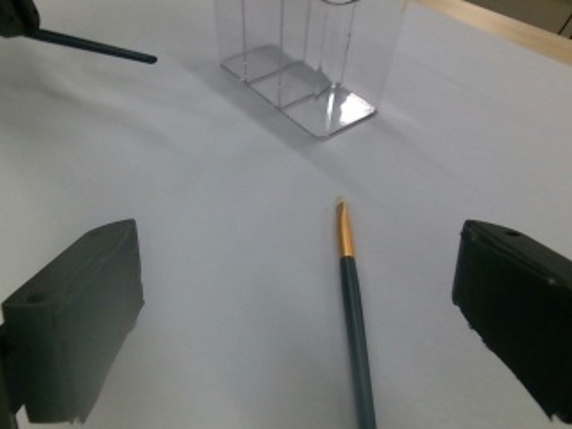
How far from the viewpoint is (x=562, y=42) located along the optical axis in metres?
0.404

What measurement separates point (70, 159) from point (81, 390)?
206 mm

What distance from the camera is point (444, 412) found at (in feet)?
0.492

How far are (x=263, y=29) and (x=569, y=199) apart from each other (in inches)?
8.10

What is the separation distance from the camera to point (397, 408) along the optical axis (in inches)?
5.89

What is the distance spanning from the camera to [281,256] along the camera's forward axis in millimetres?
194

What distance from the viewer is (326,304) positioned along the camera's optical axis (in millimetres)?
178

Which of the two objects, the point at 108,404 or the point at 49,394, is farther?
the point at 108,404

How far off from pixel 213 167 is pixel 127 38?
196 mm

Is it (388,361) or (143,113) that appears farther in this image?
(143,113)

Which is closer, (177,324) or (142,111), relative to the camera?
(177,324)

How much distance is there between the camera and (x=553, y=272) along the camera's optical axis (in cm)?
7.3

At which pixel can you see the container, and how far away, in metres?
(306, 54), 0.222 metres

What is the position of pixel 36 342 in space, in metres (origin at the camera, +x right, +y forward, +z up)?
(-0.040, 0.059, -0.020)

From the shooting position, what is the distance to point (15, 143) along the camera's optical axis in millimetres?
242

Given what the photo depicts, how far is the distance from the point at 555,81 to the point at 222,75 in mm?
260

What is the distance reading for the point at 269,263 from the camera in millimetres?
191

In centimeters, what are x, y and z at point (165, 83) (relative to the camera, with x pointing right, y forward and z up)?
(-9.4, 29.6, 10.2)
